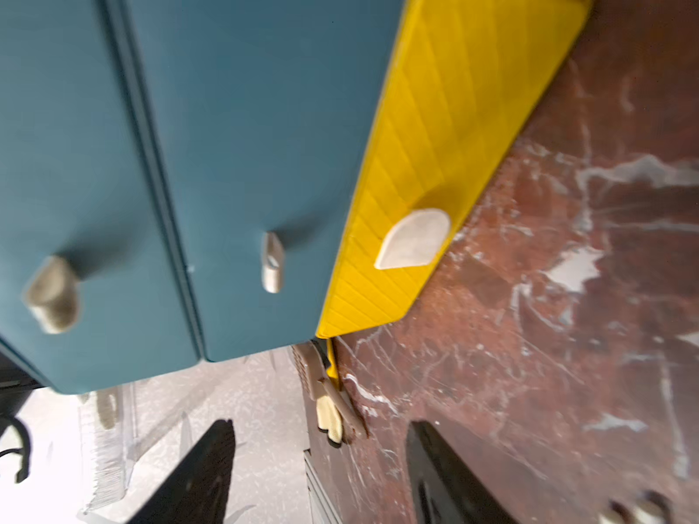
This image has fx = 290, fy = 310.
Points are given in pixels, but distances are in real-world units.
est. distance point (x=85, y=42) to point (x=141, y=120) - 19 millimeters
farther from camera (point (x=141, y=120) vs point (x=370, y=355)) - point (x=370, y=355)
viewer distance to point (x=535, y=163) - 140 millimeters
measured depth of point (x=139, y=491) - 544 millimeters
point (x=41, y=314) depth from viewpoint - 84 millimeters
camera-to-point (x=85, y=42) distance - 64 millimeters
